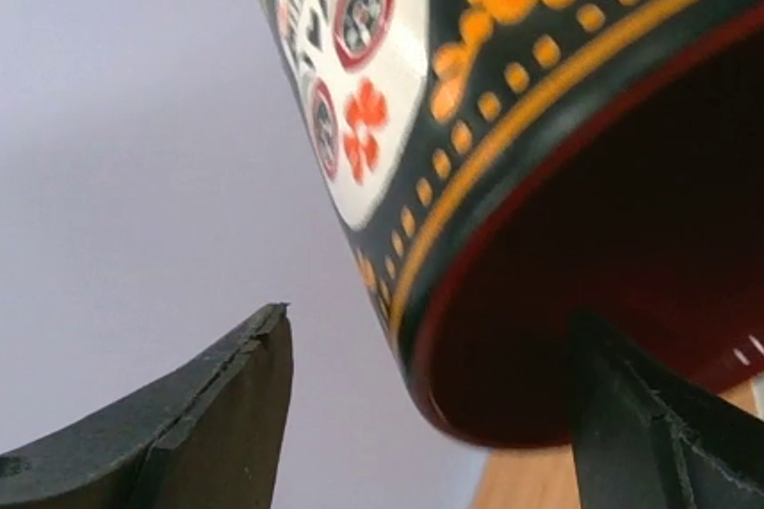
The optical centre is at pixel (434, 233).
(1) Please provide the camera-relative position of the mug as an (x, y, z) triple in centimeters, using the convention x right, y down, z forward.
Solution: (2.5, -2.1, 7.9)
